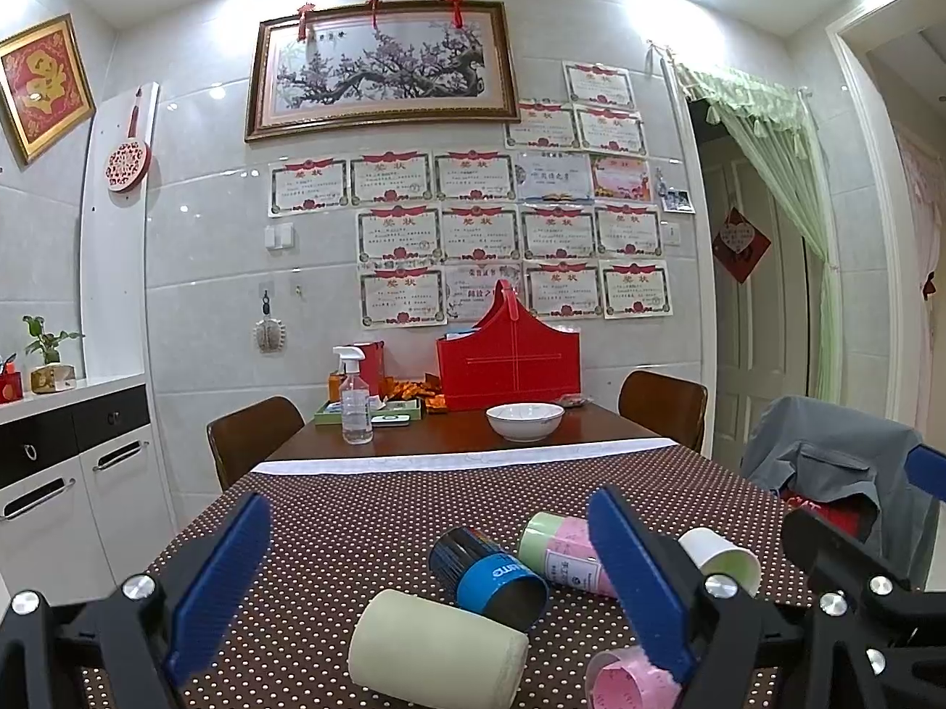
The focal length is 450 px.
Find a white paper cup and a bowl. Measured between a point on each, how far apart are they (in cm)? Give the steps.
White paper cup: pixel (711, 552), depth ~ 29.3 cm
Bowl: pixel (517, 420), depth ~ 88.5 cm
Difference in the image plane ~ 7.4 cm
Depth difference = 88.5 - 29.3 = 59.2 cm
Total distance = sqrt(difference in the image plane**2 + depth difference**2) = sqrt(7.4**2 + 59.2**2) = 59.7 cm
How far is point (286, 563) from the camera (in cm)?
46.2
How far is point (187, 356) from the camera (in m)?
1.45
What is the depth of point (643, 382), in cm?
121.7
